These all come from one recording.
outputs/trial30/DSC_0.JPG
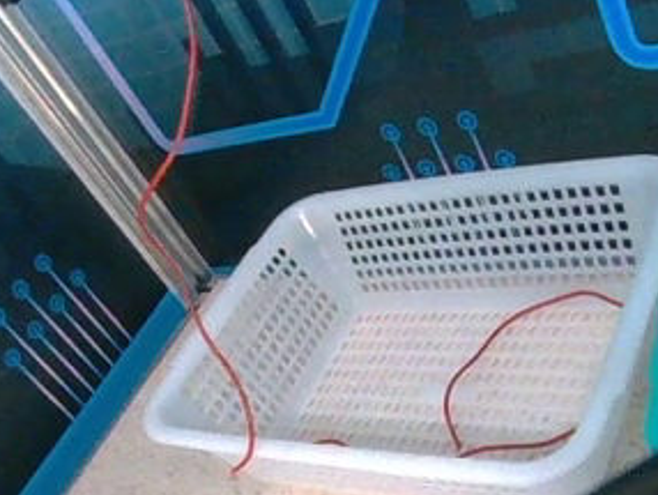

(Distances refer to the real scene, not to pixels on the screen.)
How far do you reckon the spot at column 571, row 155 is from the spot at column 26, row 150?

521 millimeters.

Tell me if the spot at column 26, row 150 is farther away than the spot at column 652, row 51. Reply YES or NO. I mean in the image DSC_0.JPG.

YES.

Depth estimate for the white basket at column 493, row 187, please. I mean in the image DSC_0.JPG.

670 millimeters.

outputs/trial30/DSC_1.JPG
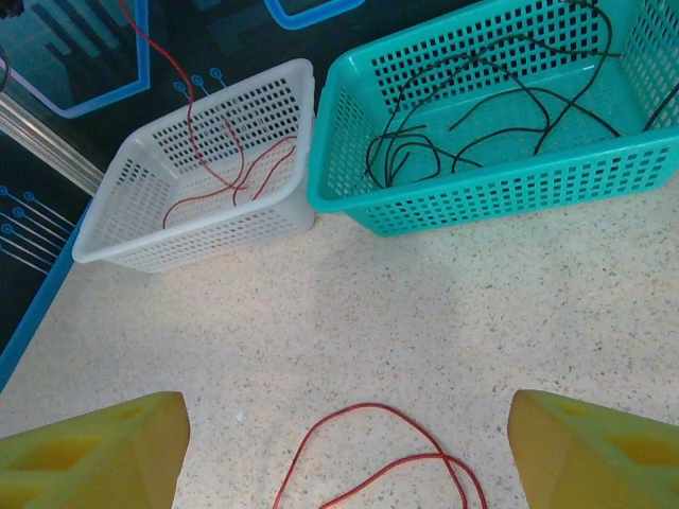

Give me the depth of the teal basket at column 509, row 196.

380 millimeters.

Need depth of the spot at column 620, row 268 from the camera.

352 millimeters.

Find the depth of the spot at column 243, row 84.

596 millimeters.

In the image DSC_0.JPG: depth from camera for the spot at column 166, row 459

776 millimeters.

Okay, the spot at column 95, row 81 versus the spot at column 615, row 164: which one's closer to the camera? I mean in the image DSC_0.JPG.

The spot at column 615, row 164.

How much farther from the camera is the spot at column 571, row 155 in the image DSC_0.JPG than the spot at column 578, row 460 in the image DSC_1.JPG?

624 millimeters.

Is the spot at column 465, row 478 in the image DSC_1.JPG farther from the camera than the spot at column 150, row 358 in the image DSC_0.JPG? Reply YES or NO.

NO.

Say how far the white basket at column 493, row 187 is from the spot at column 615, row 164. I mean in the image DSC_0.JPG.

94 millimeters.

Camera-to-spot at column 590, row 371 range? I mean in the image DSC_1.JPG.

321 millimeters.

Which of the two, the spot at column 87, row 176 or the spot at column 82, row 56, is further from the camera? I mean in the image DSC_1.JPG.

The spot at column 87, row 176.

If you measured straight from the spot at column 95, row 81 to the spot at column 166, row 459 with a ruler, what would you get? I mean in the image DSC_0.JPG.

370 millimeters.

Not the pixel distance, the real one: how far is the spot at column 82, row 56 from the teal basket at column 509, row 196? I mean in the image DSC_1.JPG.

650 millimeters.

